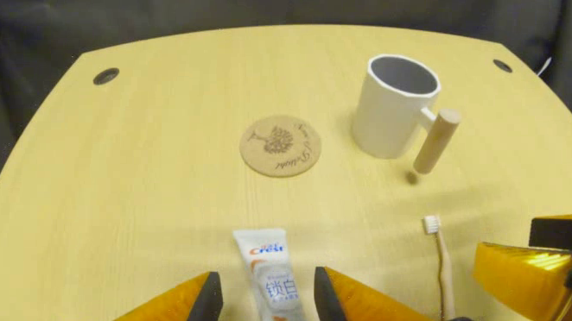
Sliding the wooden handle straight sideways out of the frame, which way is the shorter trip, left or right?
Right.
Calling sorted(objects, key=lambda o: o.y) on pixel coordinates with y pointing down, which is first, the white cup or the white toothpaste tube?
The white cup.
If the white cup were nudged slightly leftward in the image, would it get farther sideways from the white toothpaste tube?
No.
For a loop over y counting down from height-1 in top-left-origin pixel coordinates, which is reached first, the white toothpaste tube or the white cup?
The white toothpaste tube.
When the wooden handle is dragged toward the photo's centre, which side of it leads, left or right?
Left.
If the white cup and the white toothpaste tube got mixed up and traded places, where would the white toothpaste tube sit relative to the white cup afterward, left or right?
Right.
